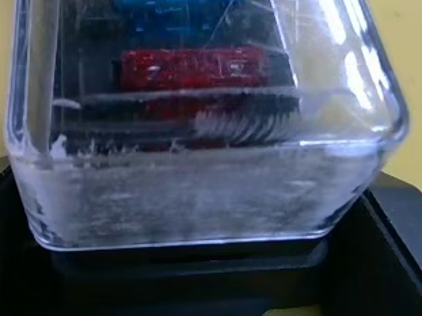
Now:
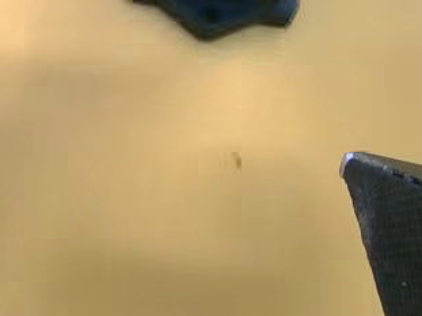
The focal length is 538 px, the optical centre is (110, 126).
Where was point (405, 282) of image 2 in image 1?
on the gripper
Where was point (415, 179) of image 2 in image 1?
on the gripper
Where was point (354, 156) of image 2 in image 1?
out of view
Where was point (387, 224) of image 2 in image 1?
on the gripper
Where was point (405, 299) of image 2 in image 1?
on the gripper
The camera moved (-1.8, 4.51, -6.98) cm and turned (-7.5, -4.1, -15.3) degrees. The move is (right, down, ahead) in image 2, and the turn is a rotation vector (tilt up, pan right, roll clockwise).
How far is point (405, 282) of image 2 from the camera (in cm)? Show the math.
Match in image 1: it moves with the camera, so can't triangulate
Depth by eye ≈ 8.2 cm
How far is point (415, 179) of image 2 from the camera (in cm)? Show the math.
Match in image 1: it moves with the camera, so can't triangulate
Depth by eye ≈ 8.0 cm
